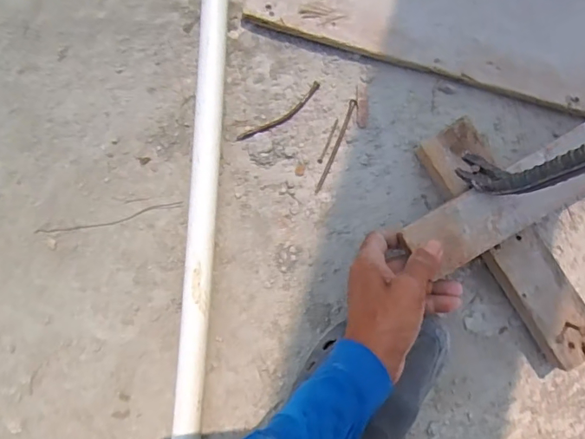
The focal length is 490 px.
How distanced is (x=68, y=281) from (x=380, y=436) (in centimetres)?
31.3

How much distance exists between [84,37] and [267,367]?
36.2 centimetres

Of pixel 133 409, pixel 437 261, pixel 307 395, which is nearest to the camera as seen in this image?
pixel 307 395

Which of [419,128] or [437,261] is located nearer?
[437,261]

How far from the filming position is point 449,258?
41.9cm

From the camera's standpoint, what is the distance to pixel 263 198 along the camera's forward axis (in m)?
0.483

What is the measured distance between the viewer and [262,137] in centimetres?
48.3

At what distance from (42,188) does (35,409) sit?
200 mm

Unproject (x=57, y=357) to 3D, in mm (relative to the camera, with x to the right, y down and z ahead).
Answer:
(-214, 126, 458)

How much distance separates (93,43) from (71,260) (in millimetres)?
208

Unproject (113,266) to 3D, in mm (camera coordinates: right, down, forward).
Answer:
(-167, 44, 467)

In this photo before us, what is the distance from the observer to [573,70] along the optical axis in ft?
1.647

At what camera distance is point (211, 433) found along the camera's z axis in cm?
46.0

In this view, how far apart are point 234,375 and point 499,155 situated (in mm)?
354

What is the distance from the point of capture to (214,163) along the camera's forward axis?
0.462 m

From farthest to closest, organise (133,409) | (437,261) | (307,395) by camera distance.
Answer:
1. (133,409)
2. (437,261)
3. (307,395)

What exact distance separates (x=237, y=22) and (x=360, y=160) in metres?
0.185

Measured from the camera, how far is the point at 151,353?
18.09 inches

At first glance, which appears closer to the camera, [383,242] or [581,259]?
[383,242]

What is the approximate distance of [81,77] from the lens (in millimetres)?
480

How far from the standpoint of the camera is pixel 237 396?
0.468 m

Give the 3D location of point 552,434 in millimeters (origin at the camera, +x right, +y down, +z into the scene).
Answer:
(269, 222, 486)

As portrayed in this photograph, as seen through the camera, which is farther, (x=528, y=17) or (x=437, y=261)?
(x=528, y=17)
